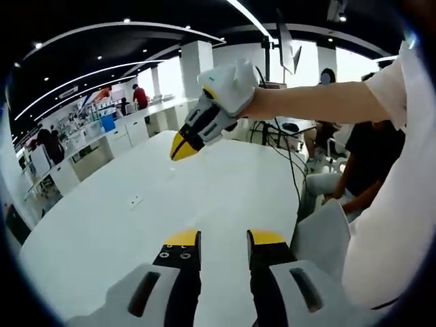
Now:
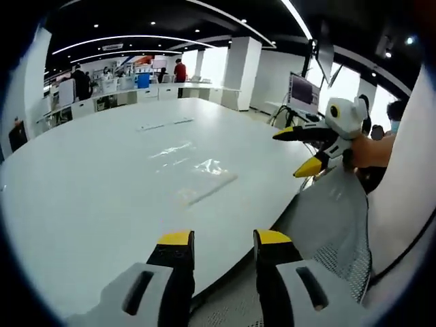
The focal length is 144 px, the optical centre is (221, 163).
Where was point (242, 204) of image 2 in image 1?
hidden
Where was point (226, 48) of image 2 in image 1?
[177, 57]
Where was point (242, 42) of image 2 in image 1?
[191, 48]
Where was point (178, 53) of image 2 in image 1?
[133, 77]
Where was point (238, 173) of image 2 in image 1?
[241, 231]
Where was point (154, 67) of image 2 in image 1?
[114, 100]
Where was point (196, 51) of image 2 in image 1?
[149, 69]
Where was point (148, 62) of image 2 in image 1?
[107, 95]
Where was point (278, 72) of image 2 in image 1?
hidden
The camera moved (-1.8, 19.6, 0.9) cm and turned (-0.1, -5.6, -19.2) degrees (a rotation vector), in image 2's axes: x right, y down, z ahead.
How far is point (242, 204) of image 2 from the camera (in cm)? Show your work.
Match in image 1: hidden, so can't triangulate
Depth by eye ≈ 30.0 cm
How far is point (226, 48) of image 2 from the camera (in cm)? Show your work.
Match in image 1: (177, 57)
Lens distortion: too large to triangulate
Depth by eye ≈ 417.5 cm
